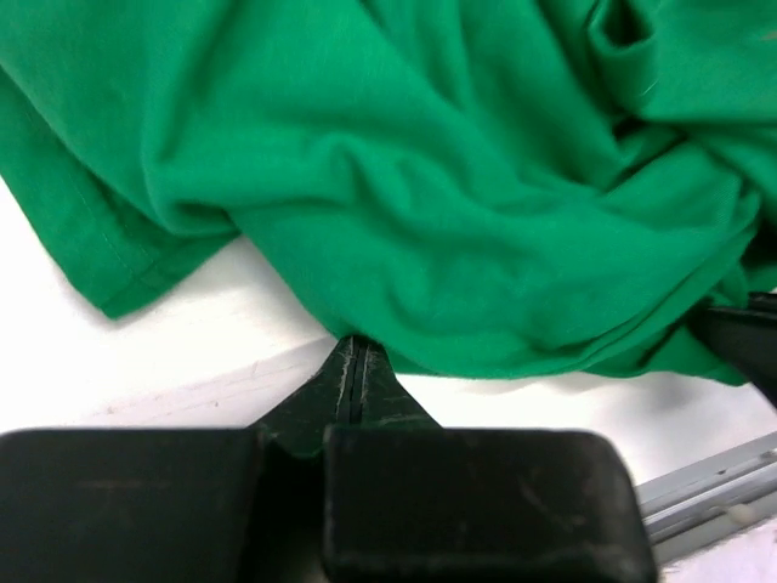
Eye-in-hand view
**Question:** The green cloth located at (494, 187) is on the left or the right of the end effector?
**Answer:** right

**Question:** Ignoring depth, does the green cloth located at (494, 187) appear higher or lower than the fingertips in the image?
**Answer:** higher

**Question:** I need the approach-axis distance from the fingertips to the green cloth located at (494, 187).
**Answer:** around 2.4 centimetres

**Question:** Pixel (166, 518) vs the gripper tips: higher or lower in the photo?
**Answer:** lower

